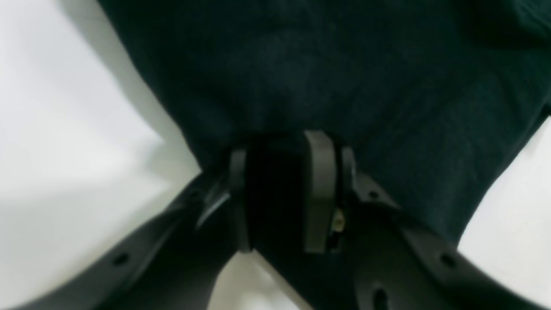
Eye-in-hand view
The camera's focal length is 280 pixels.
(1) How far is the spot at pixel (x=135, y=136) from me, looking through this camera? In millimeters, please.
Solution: I'd estimate 112 mm.
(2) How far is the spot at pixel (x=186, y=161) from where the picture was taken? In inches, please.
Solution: Around 4.5 in.
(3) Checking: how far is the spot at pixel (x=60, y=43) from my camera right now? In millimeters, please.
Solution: 108 mm from the camera.
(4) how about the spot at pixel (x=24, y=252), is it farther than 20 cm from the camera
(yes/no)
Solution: no
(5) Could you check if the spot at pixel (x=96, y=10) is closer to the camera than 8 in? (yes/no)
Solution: yes
